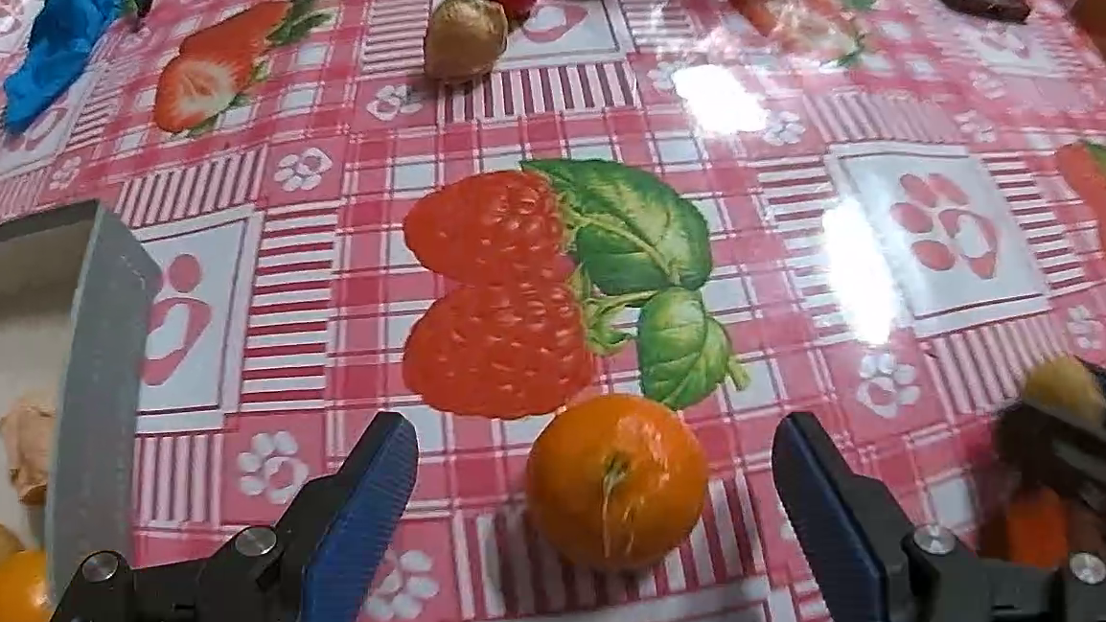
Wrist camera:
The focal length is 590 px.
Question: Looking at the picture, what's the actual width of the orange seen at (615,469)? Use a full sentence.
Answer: Edge to edge, the orange seen at (615,469) spans 1.3 inches.

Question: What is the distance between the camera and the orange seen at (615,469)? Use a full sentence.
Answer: From the lens, the orange seen at (615,469) is about 3.9 inches away.

